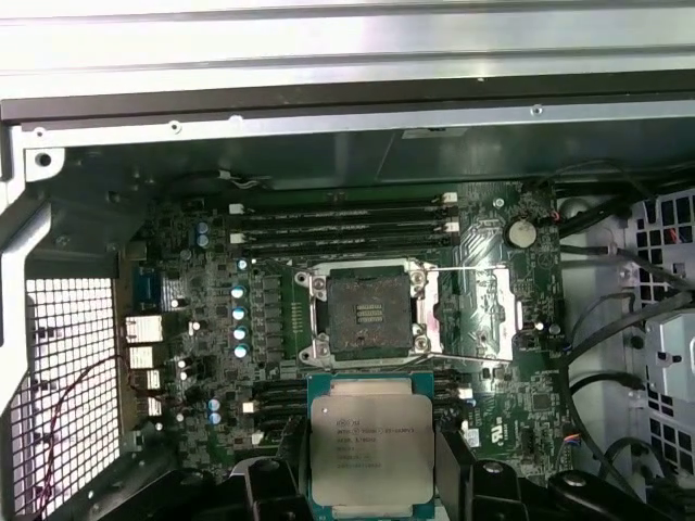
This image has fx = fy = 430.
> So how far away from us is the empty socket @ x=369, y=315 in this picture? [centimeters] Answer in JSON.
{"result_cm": 30.7}
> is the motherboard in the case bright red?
No, the motherboard is green, not bright red.
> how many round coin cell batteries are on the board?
Just one
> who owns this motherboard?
Can't tell from the photo who owns the board.
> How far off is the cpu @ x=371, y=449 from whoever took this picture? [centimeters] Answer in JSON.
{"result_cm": 14.9}
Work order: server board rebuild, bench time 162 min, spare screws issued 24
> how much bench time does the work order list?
162 min
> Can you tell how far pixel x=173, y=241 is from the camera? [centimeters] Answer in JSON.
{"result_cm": 30.8}
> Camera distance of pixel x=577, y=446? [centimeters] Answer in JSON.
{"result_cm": 31.2}
